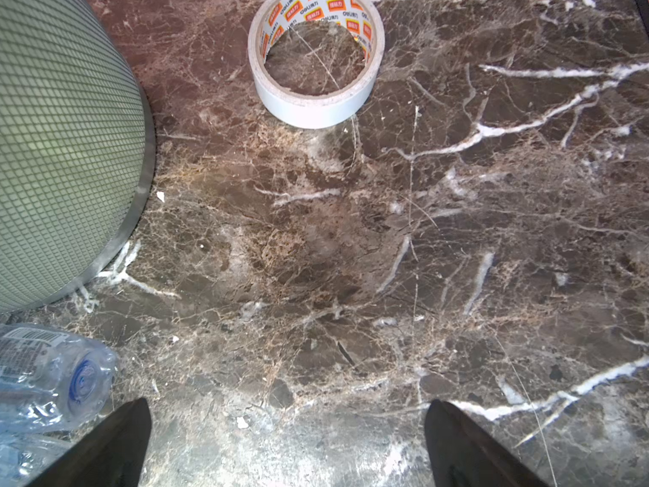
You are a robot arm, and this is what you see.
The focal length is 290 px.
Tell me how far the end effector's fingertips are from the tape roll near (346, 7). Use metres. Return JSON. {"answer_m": 0.243}
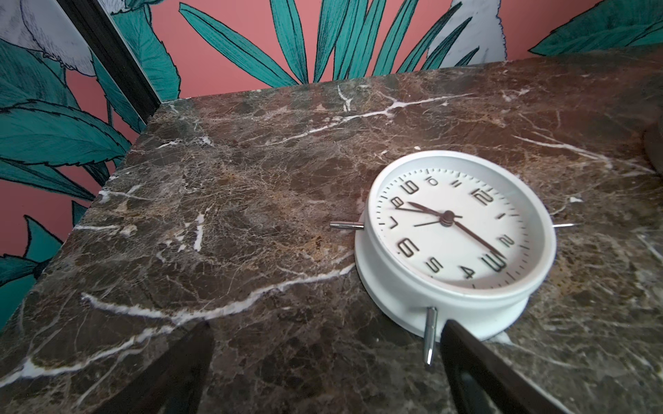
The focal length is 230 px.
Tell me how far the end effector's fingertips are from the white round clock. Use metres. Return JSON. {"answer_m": 0.091}
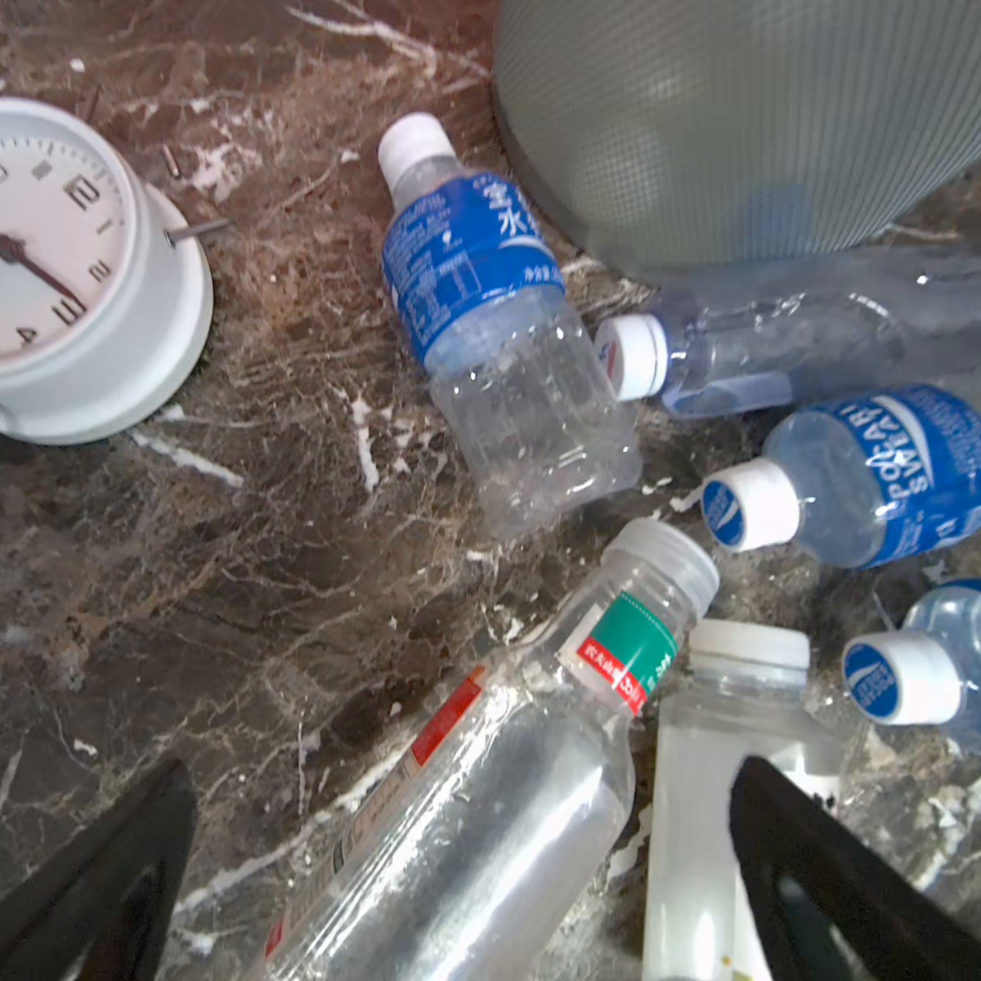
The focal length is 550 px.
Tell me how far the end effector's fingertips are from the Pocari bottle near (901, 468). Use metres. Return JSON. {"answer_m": 0.191}
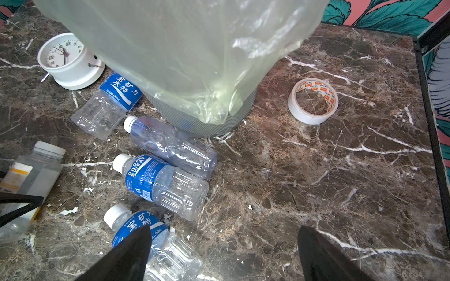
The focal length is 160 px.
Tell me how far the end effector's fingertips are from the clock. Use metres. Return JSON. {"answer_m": 0.446}
